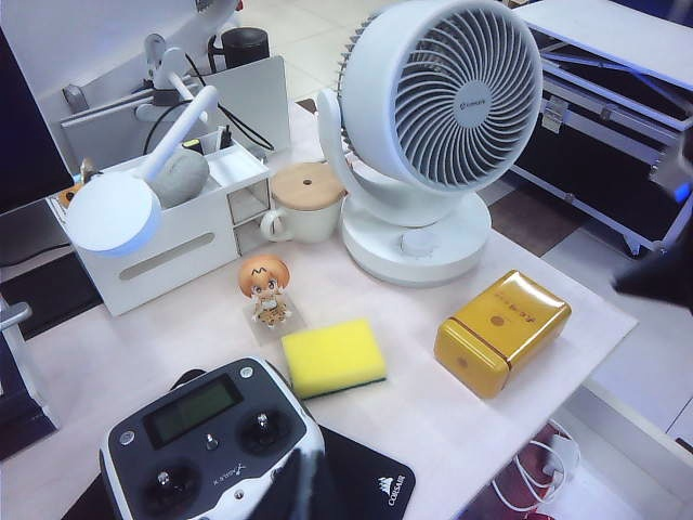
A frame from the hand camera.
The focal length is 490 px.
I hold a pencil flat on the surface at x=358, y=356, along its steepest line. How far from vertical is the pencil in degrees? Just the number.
89
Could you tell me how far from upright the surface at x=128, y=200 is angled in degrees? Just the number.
58
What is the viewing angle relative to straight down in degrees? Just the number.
45
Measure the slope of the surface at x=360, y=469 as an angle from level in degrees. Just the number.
1
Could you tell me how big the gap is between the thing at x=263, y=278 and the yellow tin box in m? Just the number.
0.168
